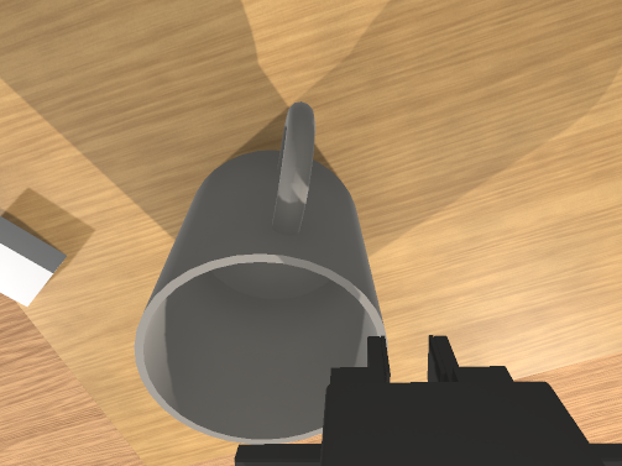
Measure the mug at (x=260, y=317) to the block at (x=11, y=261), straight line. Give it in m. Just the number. 0.13
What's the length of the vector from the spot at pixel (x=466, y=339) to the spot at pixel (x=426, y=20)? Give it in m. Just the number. 0.19
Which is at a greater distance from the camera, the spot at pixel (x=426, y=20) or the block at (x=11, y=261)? block at (x=11, y=261)
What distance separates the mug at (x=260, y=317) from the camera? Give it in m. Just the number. 0.27
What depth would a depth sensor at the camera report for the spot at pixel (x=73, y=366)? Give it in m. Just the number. 0.31
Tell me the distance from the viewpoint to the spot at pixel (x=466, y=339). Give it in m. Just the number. 0.31
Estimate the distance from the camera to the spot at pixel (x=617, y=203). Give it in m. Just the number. 0.26
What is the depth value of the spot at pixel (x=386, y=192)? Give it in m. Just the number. 0.26
